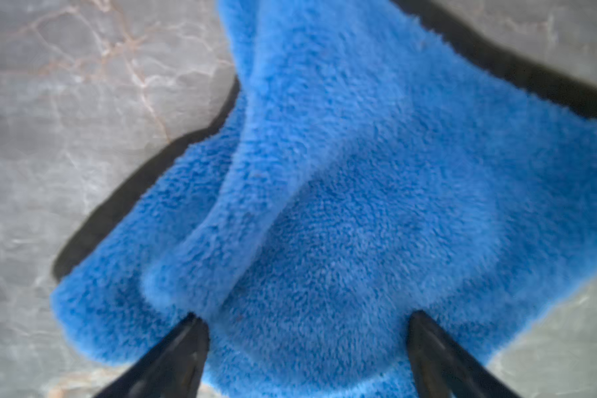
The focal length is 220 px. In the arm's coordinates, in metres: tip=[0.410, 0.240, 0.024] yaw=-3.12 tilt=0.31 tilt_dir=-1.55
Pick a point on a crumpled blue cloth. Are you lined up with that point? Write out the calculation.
Crumpled blue cloth: at (364, 172)
Spot straight below the gripper: (314, 325)
Error right in the image ≈ 0.018 m
Error up in the image ≈ 0.060 m
Image right, in the arm's axes = (cos(yaw), sin(yaw)) = (cos(-3.12), sin(-3.12)) = (-1.000, -0.022)
Image up, in the arm's axes = (-sin(yaw), cos(yaw)) = (0.022, -1.000)
Move = error right · image right + error up · image up = 0.018 · (-1.000, -0.022) + 0.060 · (0.022, -1.000) = (-0.017, -0.060) m
New position = tip + move = (0.410, 0.240) + (-0.017, -0.060) = (0.393, 0.180) m
Length of the move = √((-0.017)² + (-0.060)²) = 0.062 m
Lined up (within 0.02 m)? 0.062 ≥ 0.02, so no
